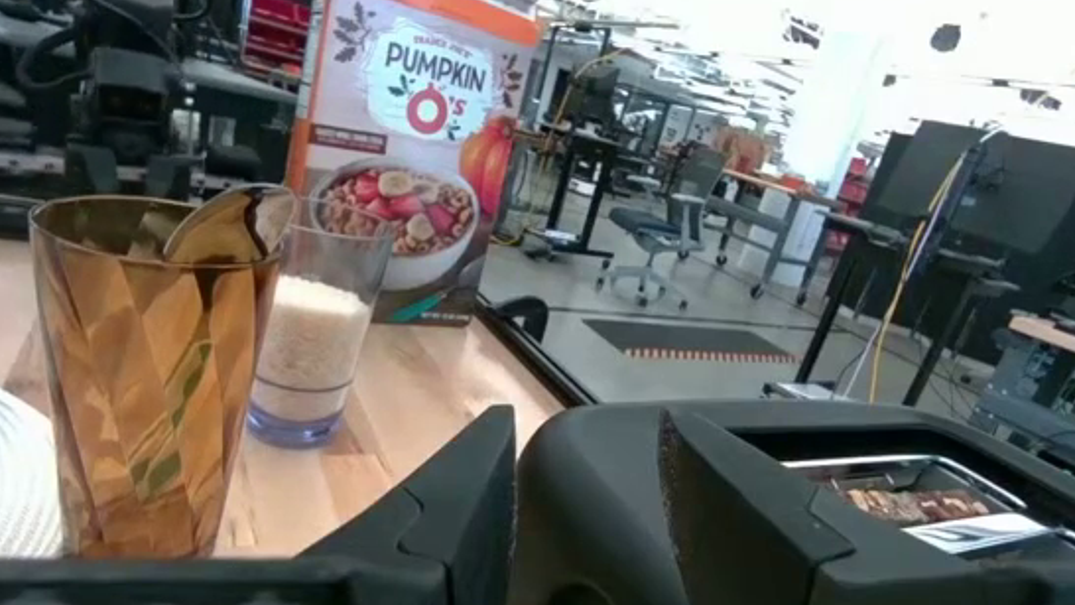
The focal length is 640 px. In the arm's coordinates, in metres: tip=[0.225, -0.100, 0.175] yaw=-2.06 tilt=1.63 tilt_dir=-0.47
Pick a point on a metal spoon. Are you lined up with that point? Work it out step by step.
Metal spoon: at (227, 219)
Where the gripper would land if lowered straight down: below the picture
Offset right in the picture ~ -0.132 m
Offset up in the picture ~ 0.159 m
Picture right, in the arm's axes = (cos(yaw), sin(yaw)) = (cos(-2.06), sin(-2.06)) = (-0.470, -0.883)
Picture up, in the arm's axes = (-sin(yaw), cos(yaw)) = (0.883, -0.470)
Move = offset right * picture right + offset up * picture up = -0.132 * (-0.470, -0.883) + 0.159 * (0.883, -0.470) = (0.202, 0.042) m
Target = tip + move = (0.225, -0.100) + (0.202, 0.042) = (0.427, -0.058) m
Length of the move = sqrt(0.202**2 + 0.042**2) = 0.206 m
Lined up (within 0.02 m)? 0.206 >= 0.02, so no
